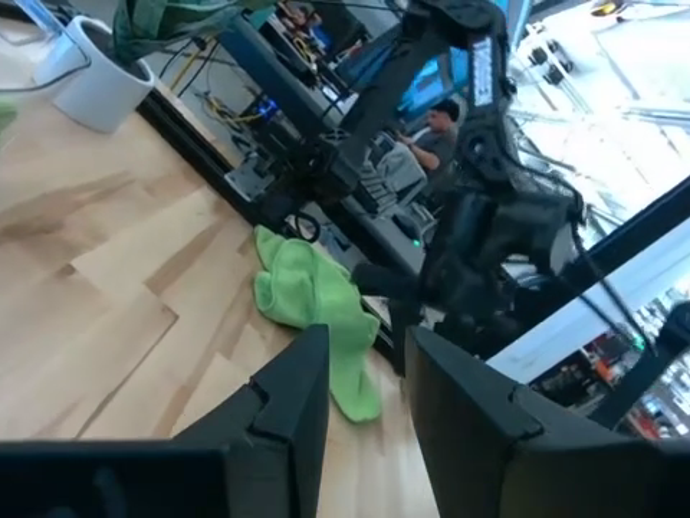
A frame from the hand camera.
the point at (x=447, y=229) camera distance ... 0.491 m
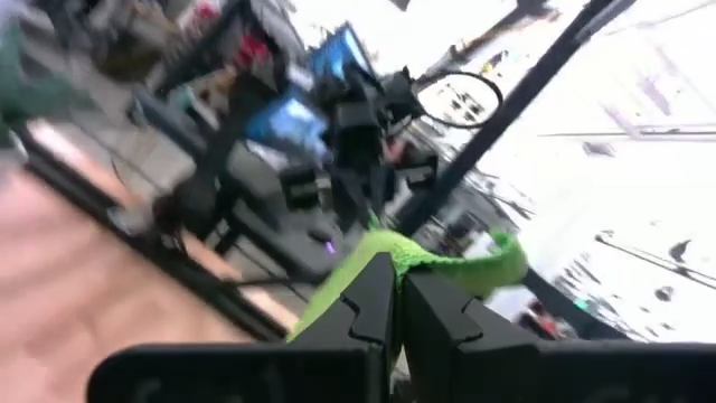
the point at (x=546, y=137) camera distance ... 4.156 m
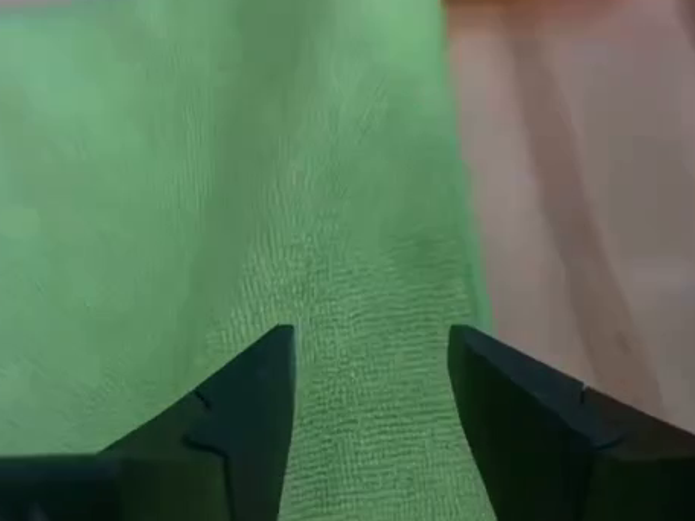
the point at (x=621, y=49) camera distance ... 0.153 m
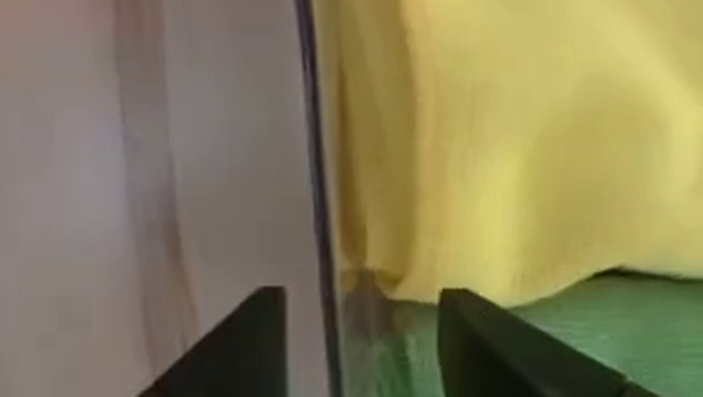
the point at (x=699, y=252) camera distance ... 0.158 m
